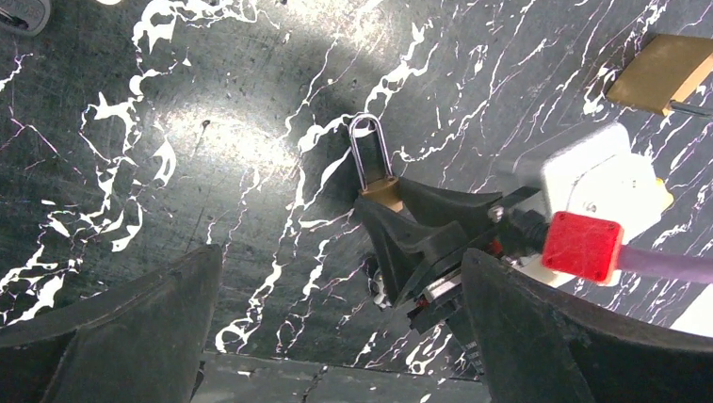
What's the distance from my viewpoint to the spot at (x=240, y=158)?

I'd estimate 9.9 inches.

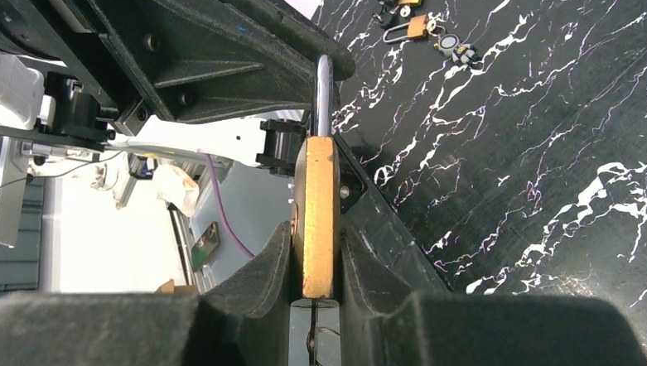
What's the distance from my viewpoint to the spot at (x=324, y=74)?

I'd estimate 5.8 inches.

